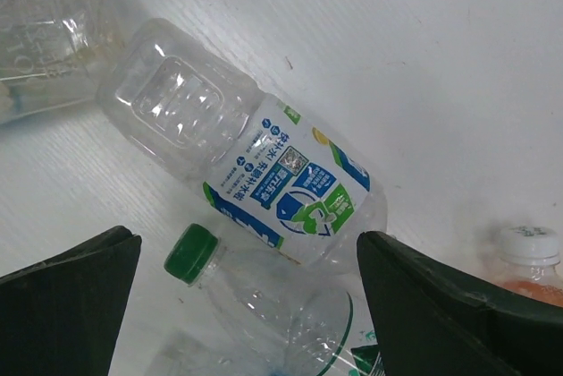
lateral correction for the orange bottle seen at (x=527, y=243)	right
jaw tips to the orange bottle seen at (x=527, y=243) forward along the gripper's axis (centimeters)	4
